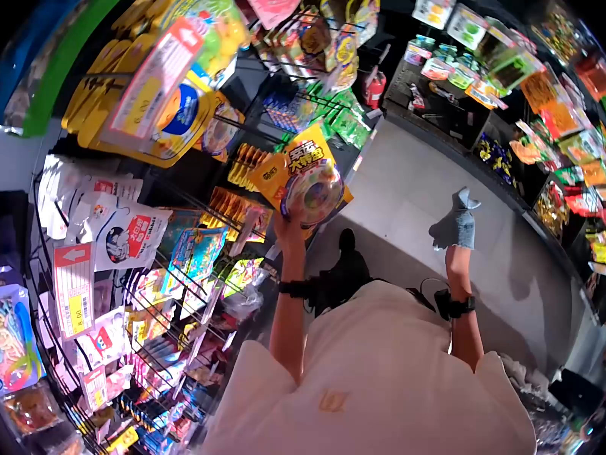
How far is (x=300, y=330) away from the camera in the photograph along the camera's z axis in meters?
0.461

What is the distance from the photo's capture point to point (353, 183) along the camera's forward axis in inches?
53.15

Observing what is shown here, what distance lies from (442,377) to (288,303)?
1.093 ft

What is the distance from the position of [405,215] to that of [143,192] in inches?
55.82

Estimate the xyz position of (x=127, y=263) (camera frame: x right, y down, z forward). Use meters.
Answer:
(-0.267, 0.049, 0.279)

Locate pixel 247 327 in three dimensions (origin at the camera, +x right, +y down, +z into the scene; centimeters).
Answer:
(-36.0, 64.1, 138.2)

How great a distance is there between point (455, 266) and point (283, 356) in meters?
0.379

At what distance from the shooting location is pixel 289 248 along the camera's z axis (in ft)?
1.668

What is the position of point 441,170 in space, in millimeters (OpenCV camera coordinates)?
(883, -380, 1277)

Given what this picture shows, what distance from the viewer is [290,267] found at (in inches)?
19.47

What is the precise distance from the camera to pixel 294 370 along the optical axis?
15.70 inches

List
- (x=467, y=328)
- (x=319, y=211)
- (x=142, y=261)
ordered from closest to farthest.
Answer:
1. (x=142, y=261)
2. (x=467, y=328)
3. (x=319, y=211)

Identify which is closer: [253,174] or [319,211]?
[253,174]

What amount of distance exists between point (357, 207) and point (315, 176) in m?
0.936

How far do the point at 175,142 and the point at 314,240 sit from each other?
3.423 feet

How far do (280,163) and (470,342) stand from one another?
1.740 ft

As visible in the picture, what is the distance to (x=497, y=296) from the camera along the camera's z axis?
133.7cm

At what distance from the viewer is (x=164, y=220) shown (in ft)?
1.048

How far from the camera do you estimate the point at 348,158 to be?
4.101 ft

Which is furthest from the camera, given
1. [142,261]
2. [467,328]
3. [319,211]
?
[319,211]

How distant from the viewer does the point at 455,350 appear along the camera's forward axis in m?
0.361

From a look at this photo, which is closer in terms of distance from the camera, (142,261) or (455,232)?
(142,261)
